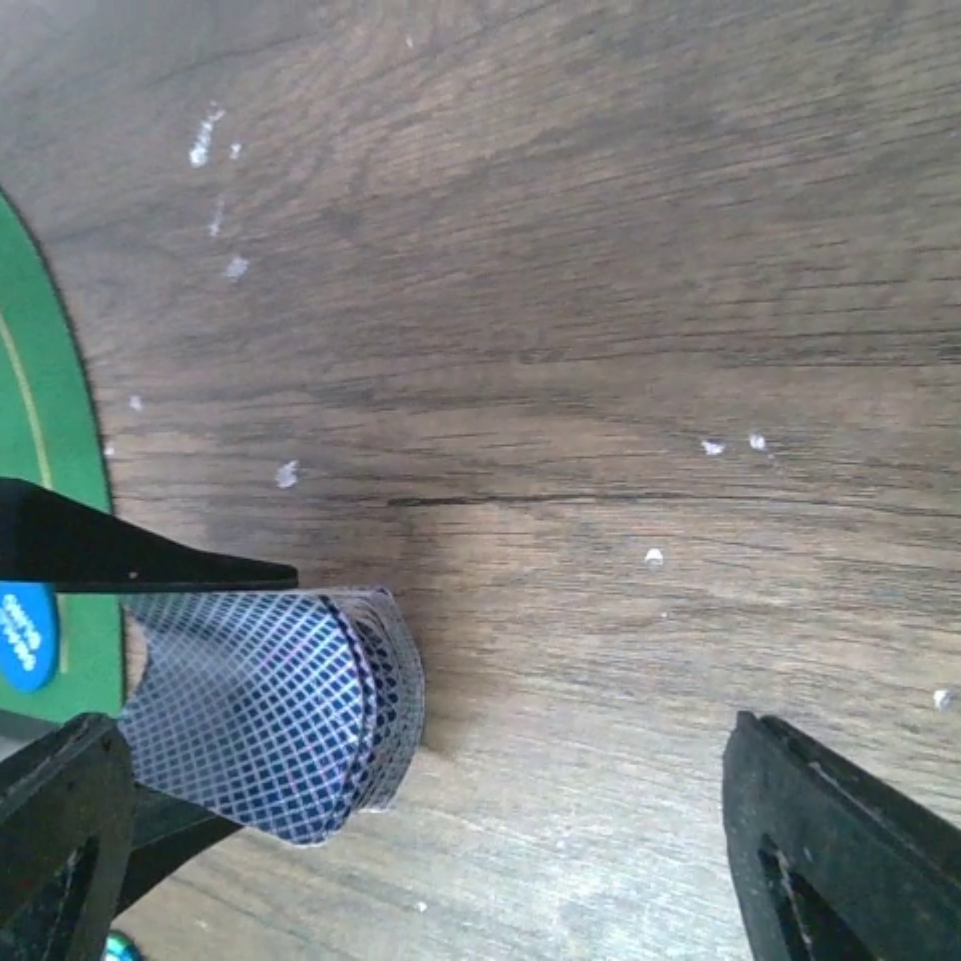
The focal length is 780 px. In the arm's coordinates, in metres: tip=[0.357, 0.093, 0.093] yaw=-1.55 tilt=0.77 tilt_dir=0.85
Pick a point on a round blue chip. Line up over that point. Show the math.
Round blue chip: at (23, 629)
Spot straight below the gripper: (658, 664)
Error right in the picture ≈ -0.245 m
Error up in the picture ≈ -0.012 m (as if seen from straight overhead; perspective puts the point's pixel above the landing spot)
Picture right, in the arm's axes = (cos(yaw), sin(yaw)) = (cos(-1.55), sin(-1.55)) = (0.021, -1.000)
Picture up, in the arm's axes = (-sin(yaw), cos(yaw)) = (1.000, 0.021)
Move = error right × picture right + error up × picture up = -0.245 × (0.021, -1.000) + (-0.012) × (1.000, 0.021) = (-0.017, 0.245) m
Goal = tip + move = (0.357, 0.093) + (-0.017, 0.245) = (0.340, 0.338) m
Distance to move = √((-0.017)² + 0.245²) = 0.246 m
Lined up to begin with (within 0.02 m)? 0.246 ≥ 0.02, so no
